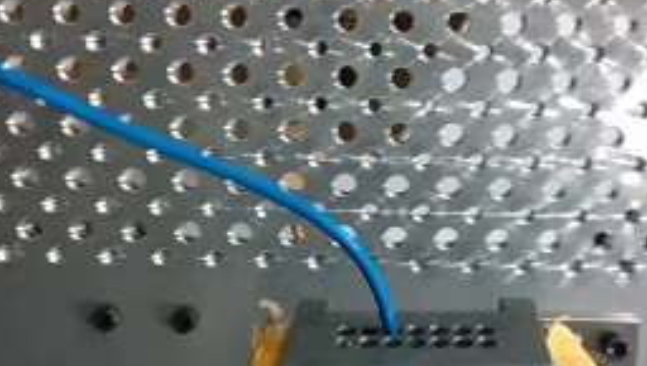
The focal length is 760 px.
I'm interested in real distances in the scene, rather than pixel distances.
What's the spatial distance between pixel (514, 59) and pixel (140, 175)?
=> about 5.8 inches
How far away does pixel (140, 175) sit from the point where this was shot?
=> about 11.8 inches
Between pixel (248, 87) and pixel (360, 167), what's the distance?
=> about 2.0 inches
